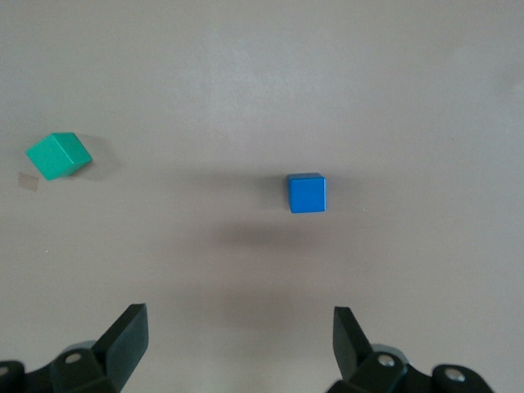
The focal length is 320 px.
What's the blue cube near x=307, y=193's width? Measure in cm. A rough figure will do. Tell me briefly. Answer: roughly 5 centimetres
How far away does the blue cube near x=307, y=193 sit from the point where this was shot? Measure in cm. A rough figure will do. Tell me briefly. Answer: The depth is 45 centimetres.
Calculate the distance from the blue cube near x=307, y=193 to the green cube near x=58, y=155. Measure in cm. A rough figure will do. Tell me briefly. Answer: It comes to 35 centimetres.
